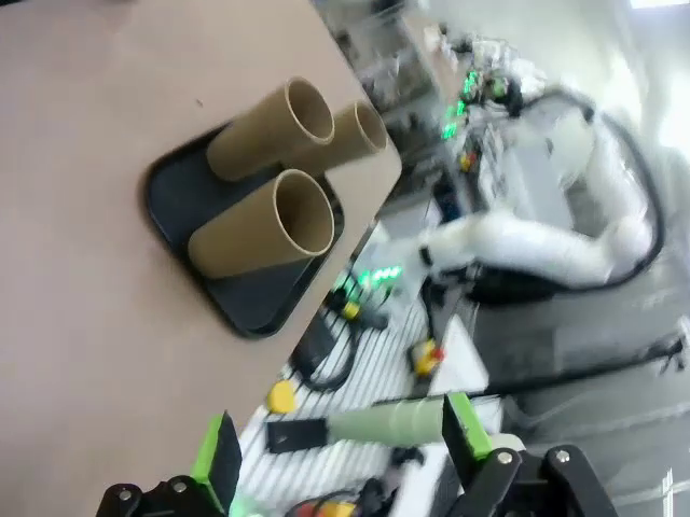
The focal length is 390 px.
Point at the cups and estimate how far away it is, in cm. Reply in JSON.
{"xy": [264, 225], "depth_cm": 34.5}
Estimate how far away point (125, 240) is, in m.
0.363
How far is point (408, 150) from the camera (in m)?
2.271
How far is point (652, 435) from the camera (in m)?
1.950
